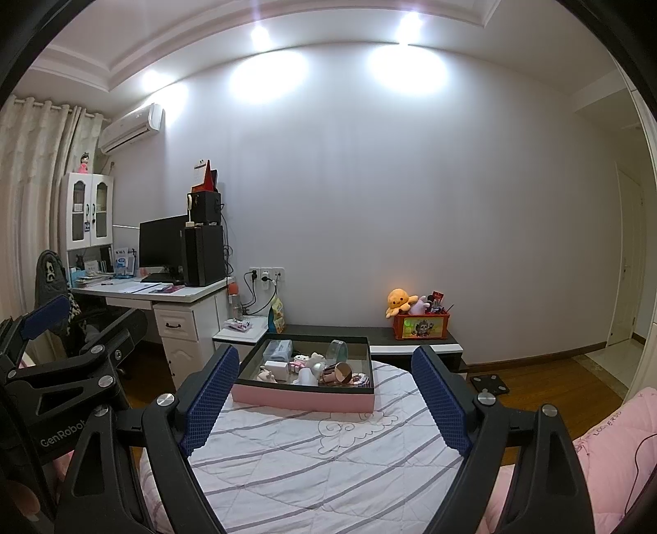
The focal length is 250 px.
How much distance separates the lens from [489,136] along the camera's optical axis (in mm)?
1283

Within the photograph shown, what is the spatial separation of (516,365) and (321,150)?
2189mm

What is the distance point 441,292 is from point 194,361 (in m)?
1.571

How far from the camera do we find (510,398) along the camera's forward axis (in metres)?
1.201

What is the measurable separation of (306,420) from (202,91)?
89.70 inches

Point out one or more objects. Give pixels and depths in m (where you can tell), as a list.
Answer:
- pink quilt (608,460)
- striped white quilt (329,460): 0.304 m
- low dark bench (370,333)
- white charger (275,367): 0.512 m
- orange toy bin (419,327): 1.378 m

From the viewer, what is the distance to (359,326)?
1.627 meters

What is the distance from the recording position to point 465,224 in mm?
1426

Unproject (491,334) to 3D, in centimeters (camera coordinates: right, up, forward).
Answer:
(122.5, -38.7, 153.1)

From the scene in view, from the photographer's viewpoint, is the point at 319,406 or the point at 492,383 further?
the point at 492,383

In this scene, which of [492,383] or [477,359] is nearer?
[492,383]

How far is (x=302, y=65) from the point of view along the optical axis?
134.2 cm

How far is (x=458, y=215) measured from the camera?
1.422 metres

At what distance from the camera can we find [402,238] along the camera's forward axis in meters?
1.495

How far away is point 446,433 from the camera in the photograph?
0.252 ft

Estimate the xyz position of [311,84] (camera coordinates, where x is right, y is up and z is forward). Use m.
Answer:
(-0.083, 1.367, 1.370)

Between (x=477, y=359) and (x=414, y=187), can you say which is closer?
(x=414, y=187)

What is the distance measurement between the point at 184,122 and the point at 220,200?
0.878 metres
